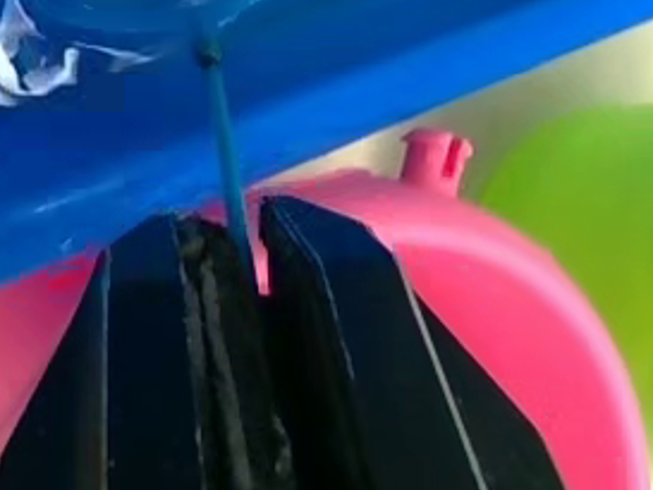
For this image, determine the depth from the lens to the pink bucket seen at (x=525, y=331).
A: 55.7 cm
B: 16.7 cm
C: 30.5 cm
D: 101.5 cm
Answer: B
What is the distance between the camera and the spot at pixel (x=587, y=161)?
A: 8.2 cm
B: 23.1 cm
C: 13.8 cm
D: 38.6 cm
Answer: B
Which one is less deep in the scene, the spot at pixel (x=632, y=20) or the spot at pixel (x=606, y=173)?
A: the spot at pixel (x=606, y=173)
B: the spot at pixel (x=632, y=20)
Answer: B
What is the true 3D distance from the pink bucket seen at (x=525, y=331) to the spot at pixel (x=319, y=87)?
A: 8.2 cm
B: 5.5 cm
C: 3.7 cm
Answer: B
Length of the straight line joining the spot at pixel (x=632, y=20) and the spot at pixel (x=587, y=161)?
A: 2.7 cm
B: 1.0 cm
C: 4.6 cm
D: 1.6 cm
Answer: C
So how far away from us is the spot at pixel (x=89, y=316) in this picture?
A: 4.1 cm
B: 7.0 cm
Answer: B
